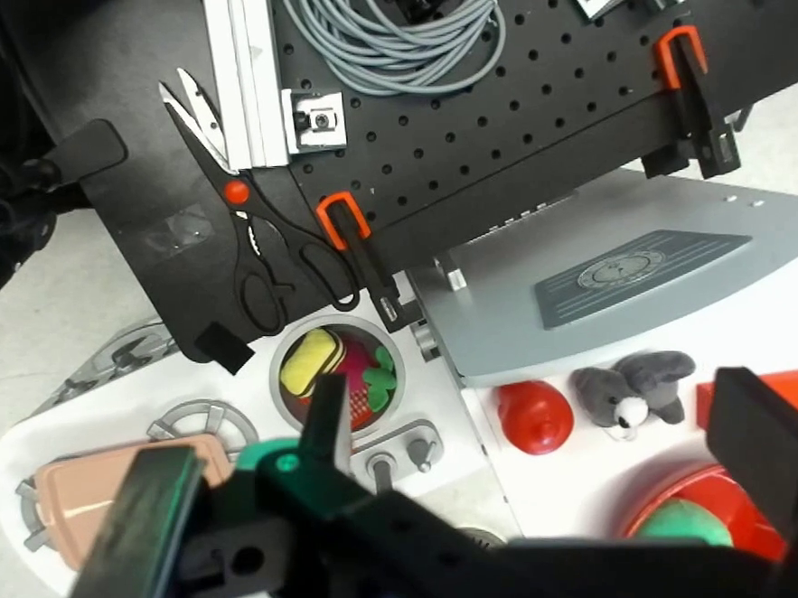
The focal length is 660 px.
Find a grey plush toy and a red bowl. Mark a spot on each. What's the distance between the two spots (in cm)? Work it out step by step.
Grey plush toy: pixel (624, 391), depth: about 38.5 cm
Red bowl: pixel (708, 489), depth: about 43.8 cm
Difference across the image: about 10.1 cm
Depth difference = 43.8 - 38.5 = 5.3 cm
Straight-line distance = sqrt(difference across the image^2 + depth difference^2) = sqrt(10.1^2 + 5.3^2) = 11.4 cm
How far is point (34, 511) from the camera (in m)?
0.80
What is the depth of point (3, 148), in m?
0.43
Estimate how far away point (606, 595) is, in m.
0.09
